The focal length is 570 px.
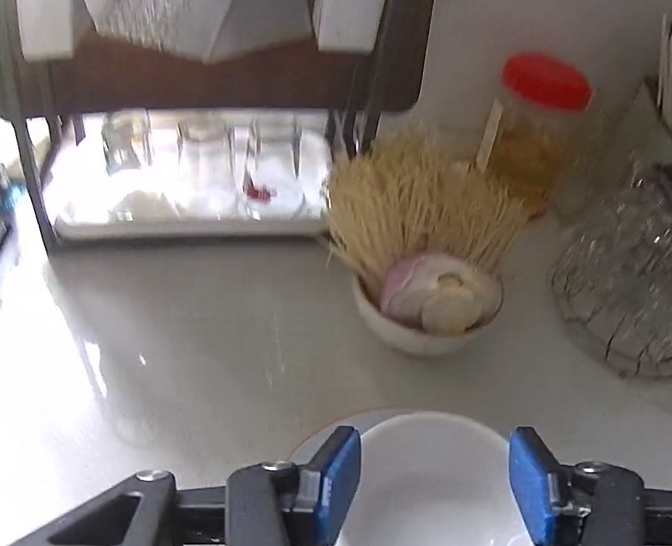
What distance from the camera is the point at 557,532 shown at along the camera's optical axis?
0.311ft

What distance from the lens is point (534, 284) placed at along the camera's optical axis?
0.54 meters

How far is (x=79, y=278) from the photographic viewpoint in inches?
18.69

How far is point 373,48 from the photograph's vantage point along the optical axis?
413mm

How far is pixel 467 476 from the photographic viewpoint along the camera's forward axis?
1.083 feet

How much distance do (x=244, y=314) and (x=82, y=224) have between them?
6.97 inches

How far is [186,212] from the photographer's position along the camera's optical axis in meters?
0.52

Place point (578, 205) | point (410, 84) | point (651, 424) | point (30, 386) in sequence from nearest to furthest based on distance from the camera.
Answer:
point (30, 386) < point (651, 424) < point (410, 84) < point (578, 205)

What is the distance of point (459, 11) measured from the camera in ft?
1.72

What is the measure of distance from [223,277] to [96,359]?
134mm

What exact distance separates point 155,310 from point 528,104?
1.282ft

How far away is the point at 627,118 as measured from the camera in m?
0.57

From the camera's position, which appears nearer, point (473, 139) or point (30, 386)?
point (30, 386)

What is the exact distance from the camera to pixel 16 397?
0.39 m

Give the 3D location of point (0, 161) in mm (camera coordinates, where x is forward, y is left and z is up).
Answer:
(511, 352, 118)

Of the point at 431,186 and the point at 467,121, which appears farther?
the point at 467,121

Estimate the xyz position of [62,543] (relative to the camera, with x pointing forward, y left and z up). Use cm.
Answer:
(7.5, 4.5, -4.0)

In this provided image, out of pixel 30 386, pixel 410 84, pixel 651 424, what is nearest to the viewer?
pixel 30 386

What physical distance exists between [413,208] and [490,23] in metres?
0.25

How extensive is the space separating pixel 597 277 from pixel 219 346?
31.6 cm

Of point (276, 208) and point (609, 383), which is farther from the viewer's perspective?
point (276, 208)

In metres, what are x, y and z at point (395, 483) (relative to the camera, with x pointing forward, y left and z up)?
(0.330, -0.033, -0.127)

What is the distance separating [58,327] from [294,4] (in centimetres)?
31.2
